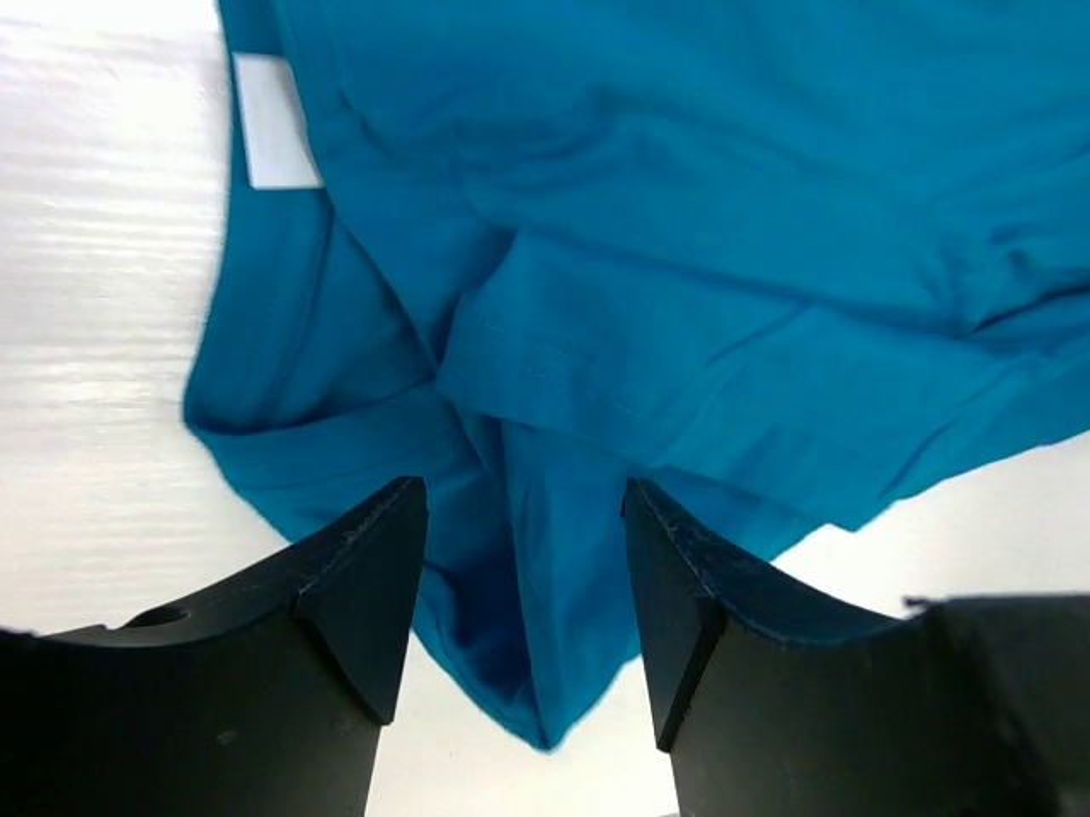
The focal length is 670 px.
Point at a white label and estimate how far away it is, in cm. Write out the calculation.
Position in the image: (275, 126)
Endpoints: (242, 127), (303, 117)
Apparent span = √((303 - 242)² + (127 - 117)²) = 62 px
Real span ≈ 1.3 cm
Distance from the camera = focal length · real span / apparent span = 670 · 1.3 / 62 = 14.0 cm
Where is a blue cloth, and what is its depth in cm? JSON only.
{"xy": [746, 254], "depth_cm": 19.0}
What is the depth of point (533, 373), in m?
0.179
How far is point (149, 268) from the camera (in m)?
0.151
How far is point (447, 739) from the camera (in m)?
0.239
